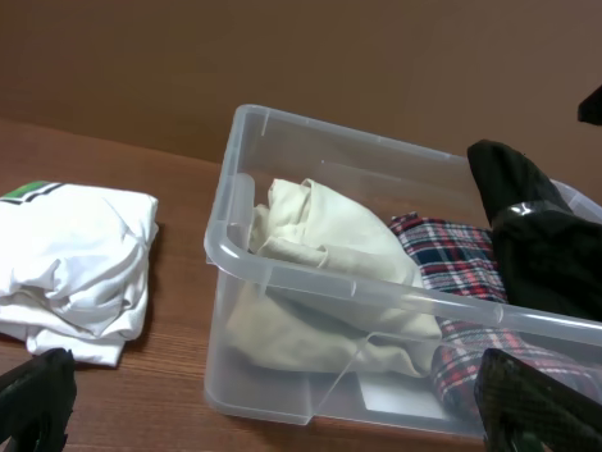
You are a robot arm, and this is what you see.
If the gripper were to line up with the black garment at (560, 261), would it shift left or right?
I'm going with right.
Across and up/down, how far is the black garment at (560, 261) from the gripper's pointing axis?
It's 22.4 cm to the right and 10.1 cm down in the gripper's frame.
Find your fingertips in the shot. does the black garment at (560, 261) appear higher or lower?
The black garment at (560, 261) is higher in the shot.
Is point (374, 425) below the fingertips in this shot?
Yes.
